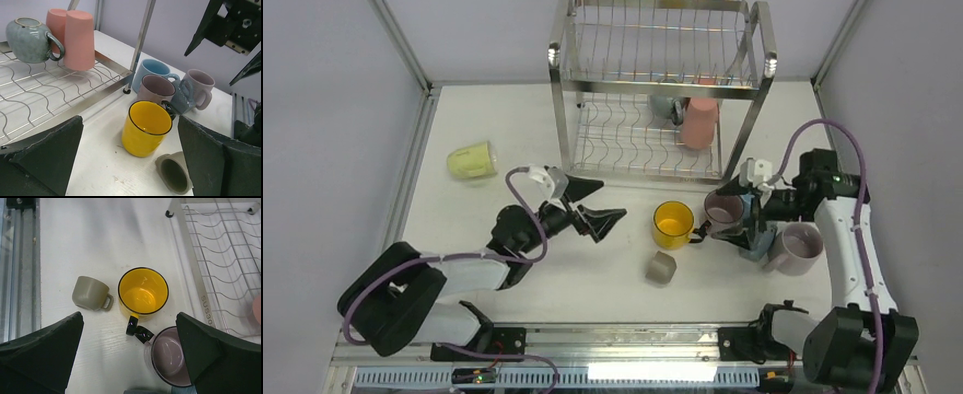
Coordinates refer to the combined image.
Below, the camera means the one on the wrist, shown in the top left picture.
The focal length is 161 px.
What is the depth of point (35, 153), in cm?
7.7
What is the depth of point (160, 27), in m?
0.693
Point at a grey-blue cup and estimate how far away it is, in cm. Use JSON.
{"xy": [26, 34], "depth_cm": 34.7}
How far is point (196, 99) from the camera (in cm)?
47.8
